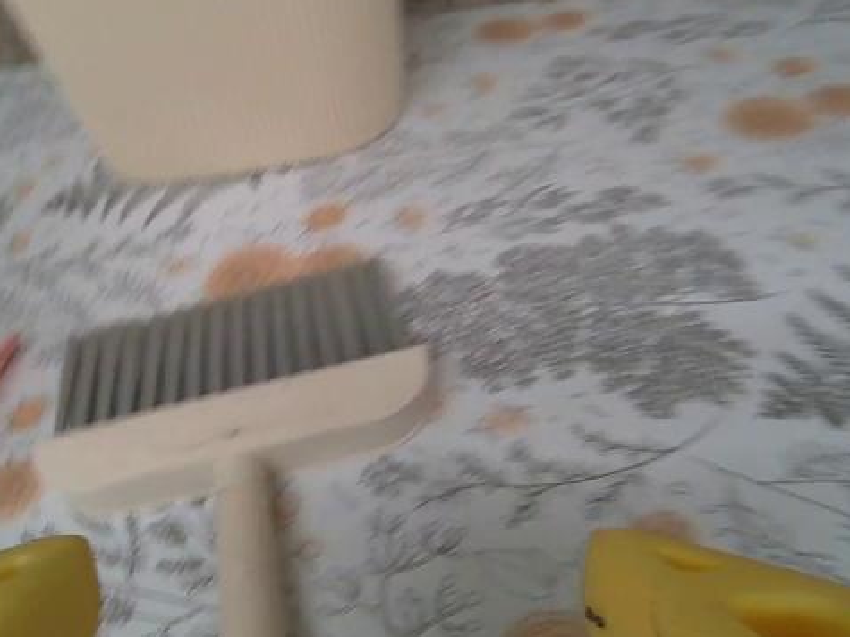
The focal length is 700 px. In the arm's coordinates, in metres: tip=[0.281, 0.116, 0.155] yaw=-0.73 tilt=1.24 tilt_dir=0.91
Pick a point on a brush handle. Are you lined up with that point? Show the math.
Brush handle: pixel (256, 605)
Where the gripper would land if it went straight down: below the picture
Gap right in the picture ≈ -0.055 m
Gap up in the picture ≈ 0.054 m
Picture right, in the arm's axes = (cos(yaw), sin(yaw)) = (cos(-0.73), sin(-0.73)) = (0.745, -0.667)
Picture up, in the arm's axes = (-sin(yaw), cos(yaw)) = (0.667, 0.745)
Move = gap right × picture right + gap up × picture up = -0.055 × (0.745, -0.667) + 0.054 × (0.667, 0.745) = (-0.005, 0.077) m
New position = tip + move = (0.281, 0.116) + (-0.005, 0.077) = (0.276, 0.193) m
Length of the move = √((-0.005)² + 0.077²) = 0.077 m
Lined up (within 0.02 m)? 0.077 ≥ 0.02, so no
